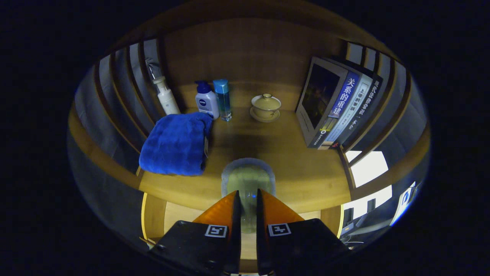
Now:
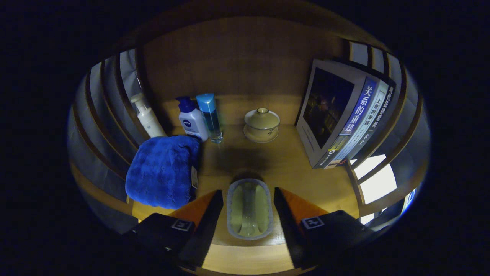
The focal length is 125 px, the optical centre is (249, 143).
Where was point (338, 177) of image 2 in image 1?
[331, 159]
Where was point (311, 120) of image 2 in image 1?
[308, 106]
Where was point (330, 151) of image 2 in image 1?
[321, 131]
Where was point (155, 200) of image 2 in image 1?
[170, 165]
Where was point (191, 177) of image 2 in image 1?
[204, 146]
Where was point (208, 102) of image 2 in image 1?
[223, 85]
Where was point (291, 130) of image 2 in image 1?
[291, 116]
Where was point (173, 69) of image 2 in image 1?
[192, 58]
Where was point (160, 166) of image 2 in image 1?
[177, 136]
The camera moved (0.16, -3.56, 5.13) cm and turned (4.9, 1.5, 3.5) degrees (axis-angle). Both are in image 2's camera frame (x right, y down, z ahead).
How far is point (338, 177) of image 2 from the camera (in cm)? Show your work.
In image 1: (331, 159)
Lens distortion: too large to triangulate
Estimated depth: about 22.4 cm
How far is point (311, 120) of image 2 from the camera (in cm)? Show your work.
In image 1: (308, 106)
Lens distortion: too large to triangulate
Estimated depth: about 25.0 cm
